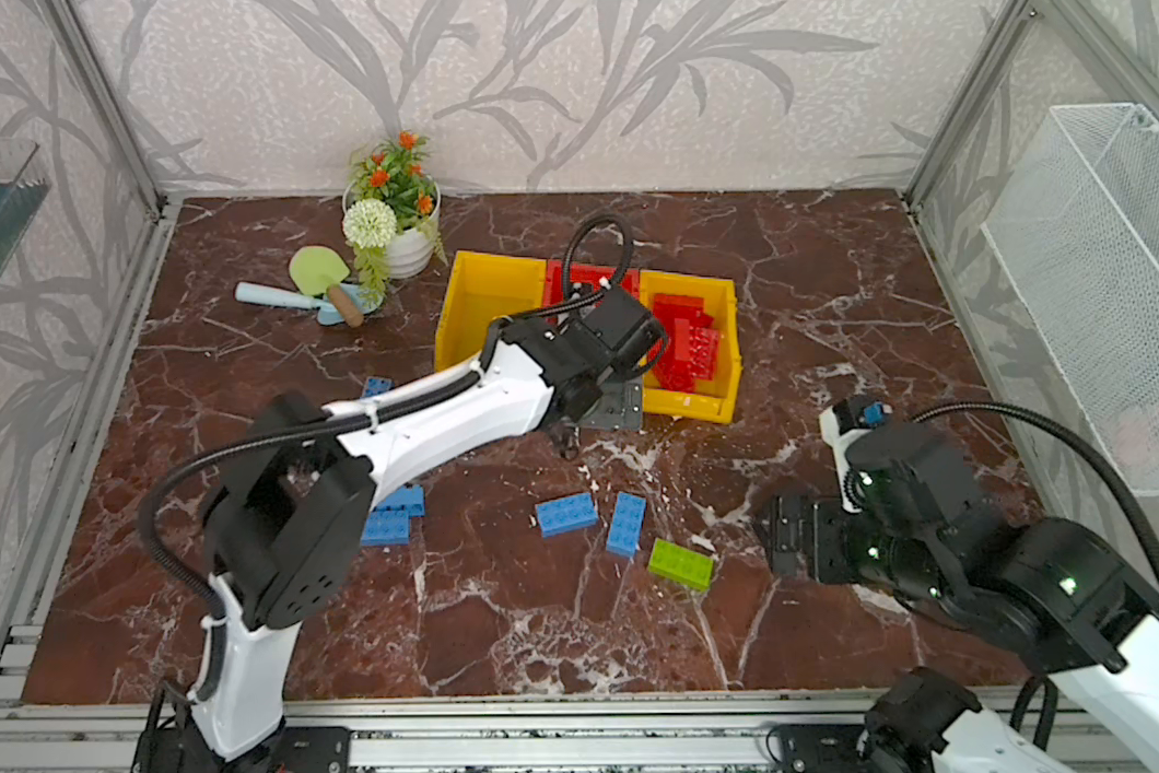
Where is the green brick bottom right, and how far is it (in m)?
(671, 559), 0.866 m
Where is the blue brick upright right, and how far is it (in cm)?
(622, 538), 88.1 cm
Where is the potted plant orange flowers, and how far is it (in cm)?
(391, 213), 101.1 cm
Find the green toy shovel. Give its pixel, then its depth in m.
(314, 271), 1.136 m
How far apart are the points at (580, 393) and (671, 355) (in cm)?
37.6
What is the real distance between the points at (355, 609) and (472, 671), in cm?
13.8
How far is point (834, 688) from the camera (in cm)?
80.3
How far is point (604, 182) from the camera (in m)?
1.26
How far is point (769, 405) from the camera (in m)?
1.00
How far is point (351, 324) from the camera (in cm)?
104.4
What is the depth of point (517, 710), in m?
0.80
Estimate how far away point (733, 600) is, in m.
0.85
